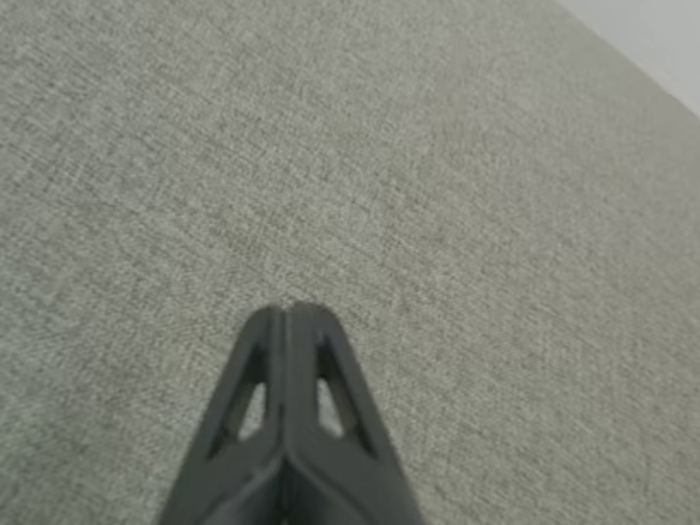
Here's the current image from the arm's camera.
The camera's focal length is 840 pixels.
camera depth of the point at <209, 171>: 0.176 m
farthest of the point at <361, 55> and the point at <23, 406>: The point at <361, 55>
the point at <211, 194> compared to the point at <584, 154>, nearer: The point at <211, 194>
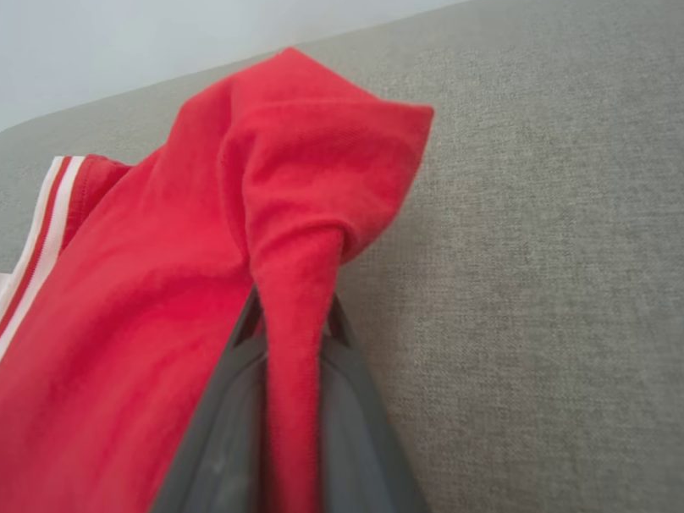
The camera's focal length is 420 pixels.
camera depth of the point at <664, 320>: 0.121 m
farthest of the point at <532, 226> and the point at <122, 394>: The point at <532, 226>
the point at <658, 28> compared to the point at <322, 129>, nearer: The point at <322, 129>
